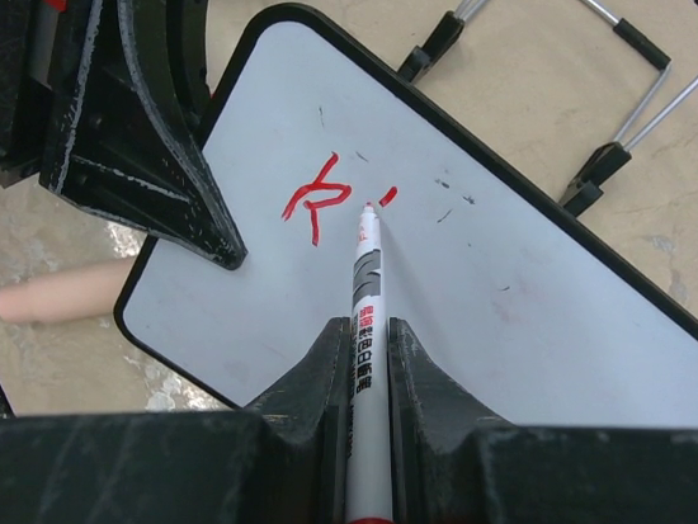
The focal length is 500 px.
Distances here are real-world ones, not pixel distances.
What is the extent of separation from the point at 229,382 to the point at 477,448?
26.1cm

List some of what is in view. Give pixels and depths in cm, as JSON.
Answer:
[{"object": "marker", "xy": [366, 274], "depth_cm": 15.3}]

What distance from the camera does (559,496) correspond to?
3.0 cm

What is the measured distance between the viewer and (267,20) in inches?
7.02

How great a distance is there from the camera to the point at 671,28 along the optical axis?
0.398 m

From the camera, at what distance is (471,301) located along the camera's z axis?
0.680ft

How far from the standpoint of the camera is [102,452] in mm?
33

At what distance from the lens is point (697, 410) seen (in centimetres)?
19.9

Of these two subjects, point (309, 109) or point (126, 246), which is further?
point (126, 246)

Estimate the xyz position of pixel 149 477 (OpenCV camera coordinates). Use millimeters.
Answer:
(-13, 14, 32)

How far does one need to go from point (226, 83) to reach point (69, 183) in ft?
0.268

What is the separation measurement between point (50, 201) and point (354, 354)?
304 mm

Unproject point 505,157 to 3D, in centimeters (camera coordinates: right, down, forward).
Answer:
(11.7, -7.8, 36.9)

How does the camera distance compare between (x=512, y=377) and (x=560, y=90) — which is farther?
(x=560, y=90)

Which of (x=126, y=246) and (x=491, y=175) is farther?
(x=126, y=246)

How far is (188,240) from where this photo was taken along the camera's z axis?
0.753 ft

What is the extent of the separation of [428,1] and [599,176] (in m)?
0.189

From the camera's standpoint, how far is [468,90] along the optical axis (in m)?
0.376
